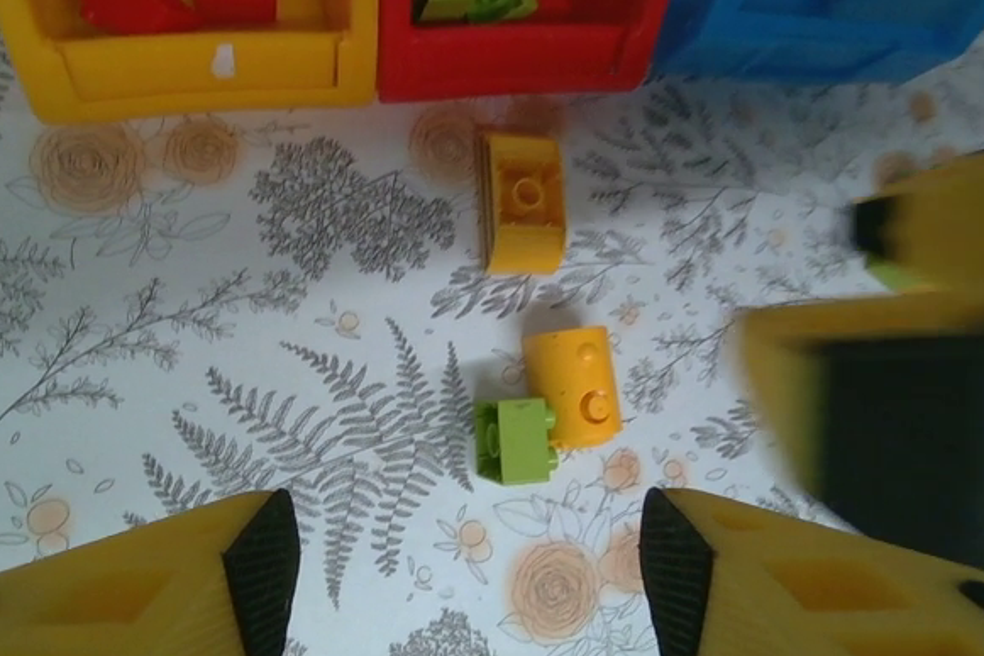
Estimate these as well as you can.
Is the left half of the image free of the part of the yellow bin at (x=180, y=77)? Format: JSON
=> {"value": "no"}
With col = int(2 * x / width), which index would the yellow bin at (x=180, y=77) get, column 1 or column 0? Format: JSON
=> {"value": "column 0"}
